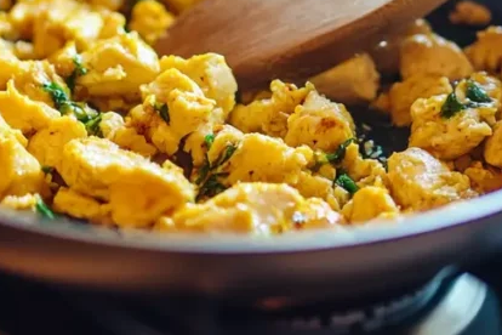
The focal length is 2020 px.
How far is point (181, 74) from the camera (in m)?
0.641
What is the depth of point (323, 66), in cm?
66.6
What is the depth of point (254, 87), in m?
0.672
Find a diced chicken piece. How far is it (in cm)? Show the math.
Pixel: (245, 210)
Opposite edges: (158, 225), (325, 204)
Size in pixels = √((325 − 158)² + (225 − 204)²) = 168 px
Physical size ≈ 4.7 cm
Distance = focal length × physical size / size in pixels = 2020 × 4.7 / 168 = 56.5 cm
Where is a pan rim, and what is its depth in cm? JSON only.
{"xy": [245, 244], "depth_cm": 50.1}
